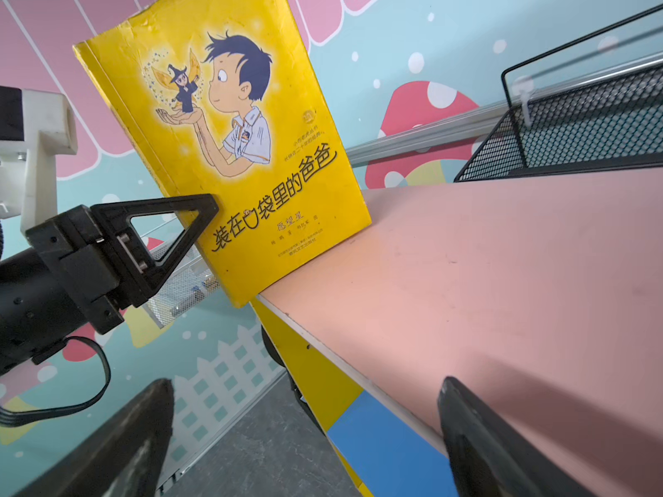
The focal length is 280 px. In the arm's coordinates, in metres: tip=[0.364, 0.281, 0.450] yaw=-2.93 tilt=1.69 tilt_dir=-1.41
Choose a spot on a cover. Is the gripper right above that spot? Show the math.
Cover: pixel (241, 143)
Where the gripper would land: (343, 472)
Offset right in the picture ≈ -0.021 m
Offset up in the picture ≈ 0.166 m
Picture right, in the arm's axes = (cos(yaw), sin(yaw)) = (cos(-2.93), sin(-2.93)) = (-0.978, -0.210)
Picture up, in the arm's axes = (-sin(yaw), cos(yaw)) = (0.210, -0.978)
Move = offset right · picture right + offset up · picture up = -0.021 · (-0.978, -0.210) + 0.166 · (0.210, -0.978) = (0.055, -0.158) m
Goal = tip + move = (0.364, 0.281) + (0.055, -0.158) = (0.419, 0.123) m
Length of the move = √(0.055² + (-0.158)²) = 0.167 m
Lined up (within 0.02 m)? 0.167 ≥ 0.02, so no
